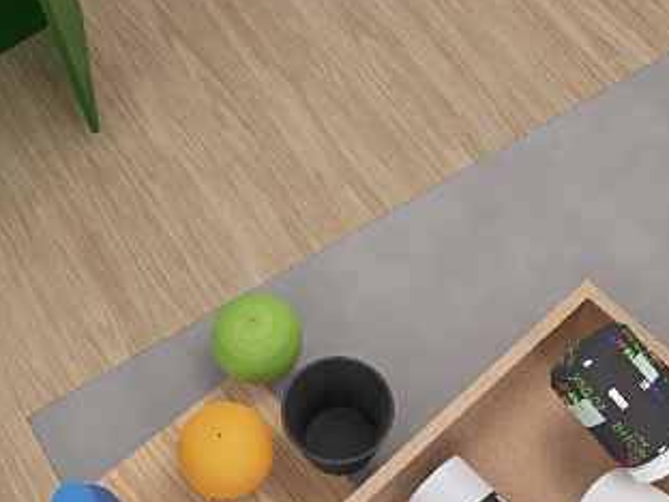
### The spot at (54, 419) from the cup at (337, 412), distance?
About 246 mm apart.

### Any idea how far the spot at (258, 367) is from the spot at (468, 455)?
About 192 mm, straight-line.

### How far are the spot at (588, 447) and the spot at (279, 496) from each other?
About 263 mm, straight-line.

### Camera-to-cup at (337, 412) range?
892 mm from the camera.

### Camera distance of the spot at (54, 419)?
It's about 900 mm away.

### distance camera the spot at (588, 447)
Roughly 874 mm.

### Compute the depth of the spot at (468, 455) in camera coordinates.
873 mm, roughly.

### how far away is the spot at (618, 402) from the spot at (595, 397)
They're about 17 mm apart.

